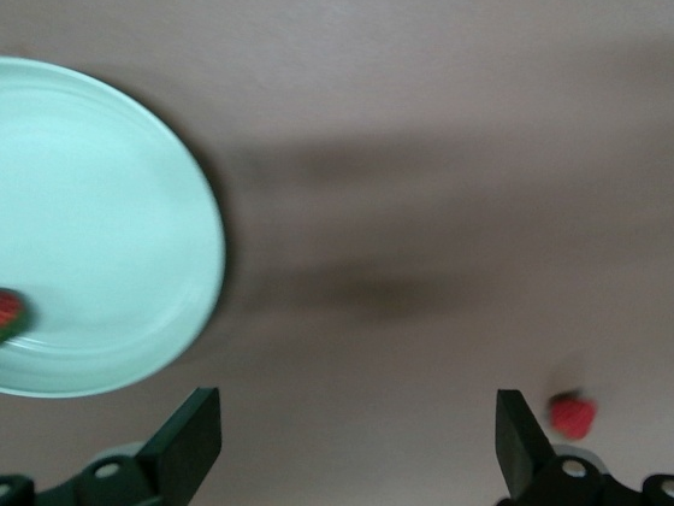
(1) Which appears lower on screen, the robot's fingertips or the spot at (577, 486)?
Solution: The spot at (577, 486).
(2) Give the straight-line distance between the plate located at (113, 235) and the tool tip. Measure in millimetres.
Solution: 205 mm.
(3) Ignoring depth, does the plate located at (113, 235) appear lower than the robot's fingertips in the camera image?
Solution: No.
